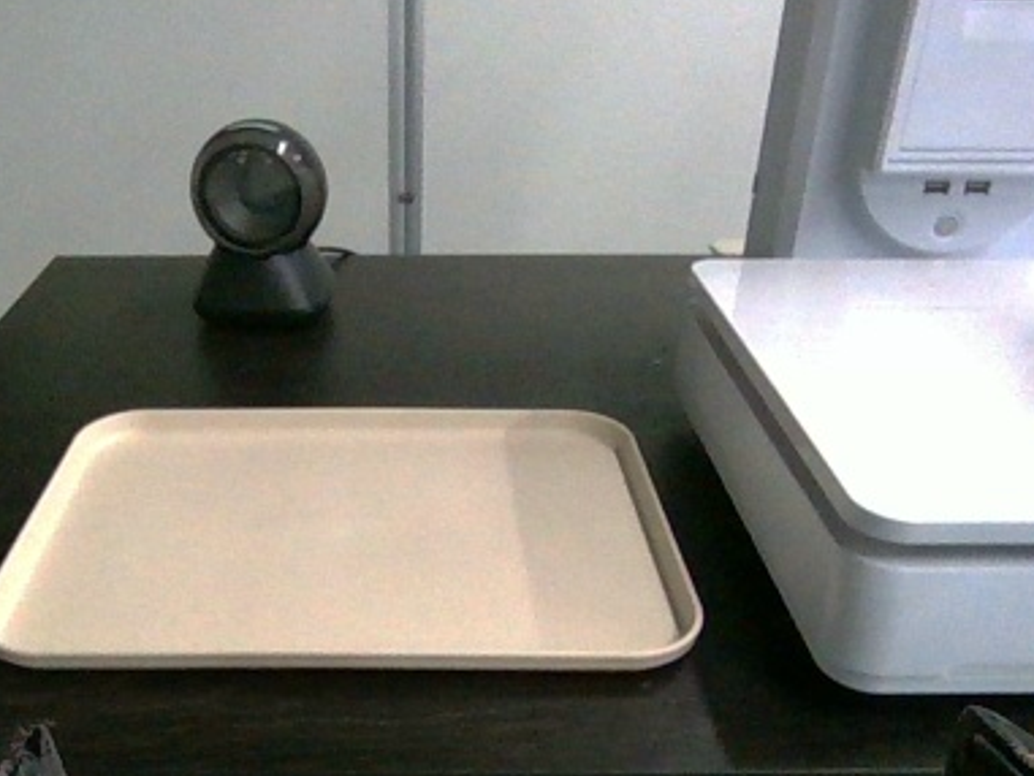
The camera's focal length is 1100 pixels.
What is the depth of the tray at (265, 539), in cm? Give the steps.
Actual span ≈ 30.0 cm
Edges: (17, 539), (671, 539)
Span in the image = 671 − 17 = 654 px
Distance from the camera = focal length × actual span ÷ span in the image = 1100 × 30.0 ÷ 654 = 50.5 cm
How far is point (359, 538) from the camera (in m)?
0.525
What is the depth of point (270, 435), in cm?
61.6
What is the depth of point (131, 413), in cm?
61.7
